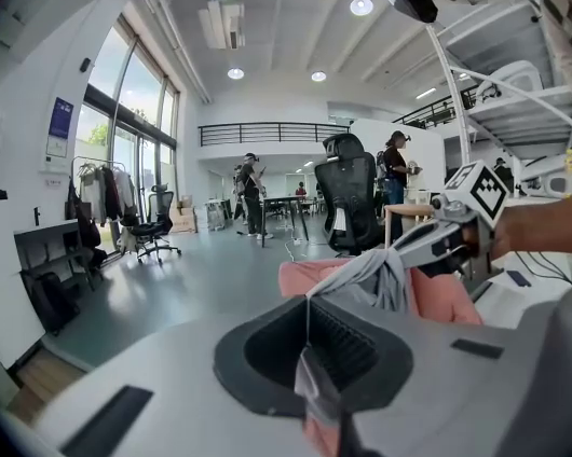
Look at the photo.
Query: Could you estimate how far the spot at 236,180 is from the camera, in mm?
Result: 2893 mm
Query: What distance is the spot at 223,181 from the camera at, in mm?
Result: 7440 mm
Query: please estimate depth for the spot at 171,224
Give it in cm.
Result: 236.6 cm
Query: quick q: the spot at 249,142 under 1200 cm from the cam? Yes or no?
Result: yes
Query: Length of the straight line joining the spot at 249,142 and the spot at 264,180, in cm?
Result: 184.8 cm
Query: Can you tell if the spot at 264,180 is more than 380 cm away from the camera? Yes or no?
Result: yes
